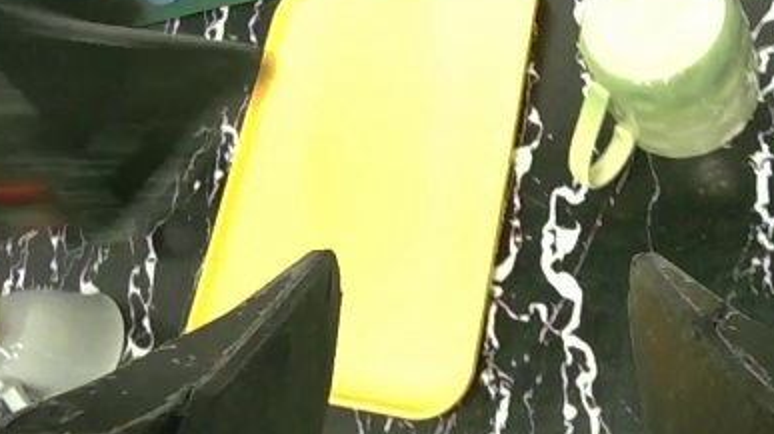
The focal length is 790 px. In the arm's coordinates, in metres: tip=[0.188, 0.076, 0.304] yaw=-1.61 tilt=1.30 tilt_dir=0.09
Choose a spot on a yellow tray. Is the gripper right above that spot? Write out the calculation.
Yellow tray: pixel (385, 113)
Where the gripper would land: (729, 413)
Offset right in the image ≈ -0.208 m
Offset up in the image ≈ 0.211 m
Image right, in the arm's axes = (cos(yaw), sin(yaw)) = (cos(-1.61), sin(-1.61)) = (-0.039, -0.999)
Image up, in the arm's axes = (-sin(yaw), cos(yaw)) = (0.999, -0.039)
Move = offset right × image right + offset up × image up = -0.208 × (-0.039, -0.999) + 0.211 × (0.999, -0.039) = (0.219, 0.200) m
Goal = tip + move = (0.188, 0.076) + (0.219, 0.200) = (0.407, 0.276) m
Distance to move = √(0.219² + 0.200²) = 0.297 m
Lined up (within 0.02 m)? 0.297 ≥ 0.02, so no
